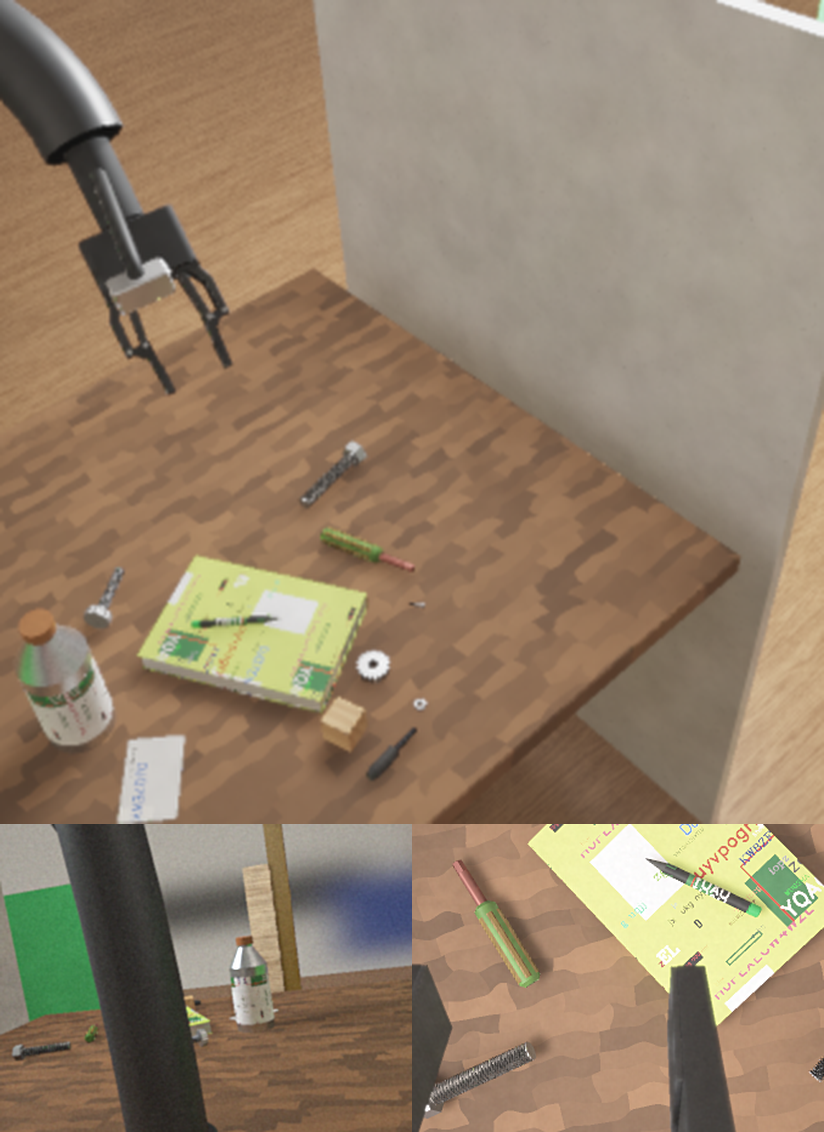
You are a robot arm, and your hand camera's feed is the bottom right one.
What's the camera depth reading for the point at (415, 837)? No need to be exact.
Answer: Around 44 centimeters
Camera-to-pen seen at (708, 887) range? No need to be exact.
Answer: Around 38 centimeters
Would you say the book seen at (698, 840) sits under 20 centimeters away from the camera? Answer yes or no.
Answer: No
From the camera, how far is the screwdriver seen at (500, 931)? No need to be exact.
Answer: Around 42 centimeters
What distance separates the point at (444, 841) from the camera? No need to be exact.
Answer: Around 44 centimeters
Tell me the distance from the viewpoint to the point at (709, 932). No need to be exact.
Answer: Around 39 centimeters
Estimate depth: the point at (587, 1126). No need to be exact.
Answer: Around 44 centimeters
